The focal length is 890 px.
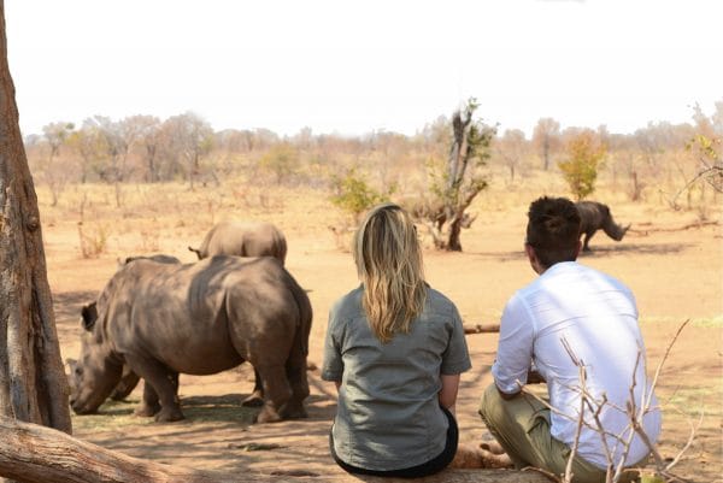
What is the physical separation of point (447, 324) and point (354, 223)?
2253 cm

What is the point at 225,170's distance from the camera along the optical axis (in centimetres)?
5559

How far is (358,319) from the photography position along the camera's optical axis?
13.3 ft

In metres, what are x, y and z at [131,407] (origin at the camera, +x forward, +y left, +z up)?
(8.75, 2.25, -1.63)

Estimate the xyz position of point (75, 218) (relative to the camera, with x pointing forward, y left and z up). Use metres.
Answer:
(31.28, 10.02, 0.80)

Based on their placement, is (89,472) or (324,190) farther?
(324,190)

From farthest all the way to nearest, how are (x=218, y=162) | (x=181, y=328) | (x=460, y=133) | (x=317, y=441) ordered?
(x=218, y=162)
(x=460, y=133)
(x=181, y=328)
(x=317, y=441)

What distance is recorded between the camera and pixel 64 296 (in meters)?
15.5

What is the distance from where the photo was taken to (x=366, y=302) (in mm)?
3996

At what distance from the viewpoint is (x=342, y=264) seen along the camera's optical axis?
19906 millimetres

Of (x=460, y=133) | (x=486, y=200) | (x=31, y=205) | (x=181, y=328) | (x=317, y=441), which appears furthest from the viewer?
(x=486, y=200)

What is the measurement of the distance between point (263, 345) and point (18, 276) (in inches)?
116

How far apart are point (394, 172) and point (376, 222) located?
157ft

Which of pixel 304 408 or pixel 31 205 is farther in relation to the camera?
pixel 304 408

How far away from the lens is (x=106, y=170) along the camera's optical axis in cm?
5153

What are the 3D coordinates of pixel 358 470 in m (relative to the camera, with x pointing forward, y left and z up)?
(4.05, 0.01, -1.04)

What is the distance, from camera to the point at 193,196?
4016 centimetres

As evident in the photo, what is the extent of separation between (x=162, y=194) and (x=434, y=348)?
37.9 metres

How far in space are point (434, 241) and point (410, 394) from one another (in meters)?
18.6

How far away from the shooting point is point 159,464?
12.3ft

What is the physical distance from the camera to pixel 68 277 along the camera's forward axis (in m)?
17.8

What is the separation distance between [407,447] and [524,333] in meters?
0.73

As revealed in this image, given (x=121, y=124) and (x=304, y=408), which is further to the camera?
(x=121, y=124)
